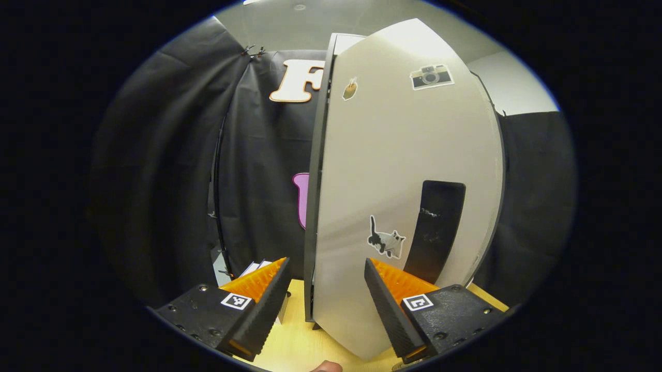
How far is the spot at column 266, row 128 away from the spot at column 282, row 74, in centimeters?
roughly 31.3 cm
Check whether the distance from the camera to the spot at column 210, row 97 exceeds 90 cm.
no
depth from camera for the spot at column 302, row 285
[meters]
roughly 0.668 m
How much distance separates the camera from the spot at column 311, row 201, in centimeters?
roughly 28.9 cm
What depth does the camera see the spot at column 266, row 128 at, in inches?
roughly 23.4 in
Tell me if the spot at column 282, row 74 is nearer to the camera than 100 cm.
yes
